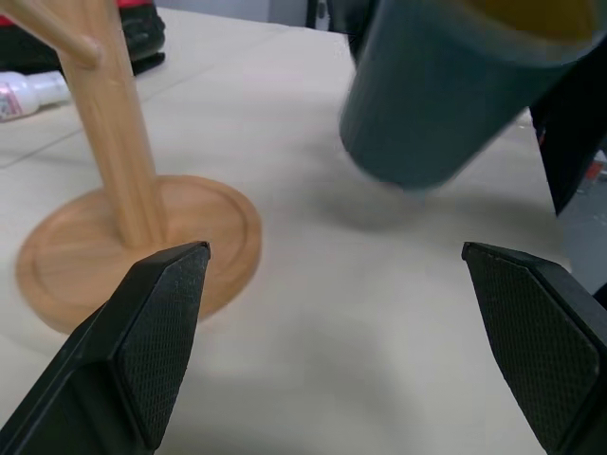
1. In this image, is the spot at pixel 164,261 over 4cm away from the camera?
yes
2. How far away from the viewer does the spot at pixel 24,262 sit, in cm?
~19.1cm
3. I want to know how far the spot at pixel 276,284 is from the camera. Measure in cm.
~20.5cm
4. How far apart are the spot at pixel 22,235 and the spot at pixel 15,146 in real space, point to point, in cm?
~12.2cm
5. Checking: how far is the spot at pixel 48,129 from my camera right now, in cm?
~32.3cm
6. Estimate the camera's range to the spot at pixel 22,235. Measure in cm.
~22.1cm
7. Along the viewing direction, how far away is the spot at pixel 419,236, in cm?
~23.9cm
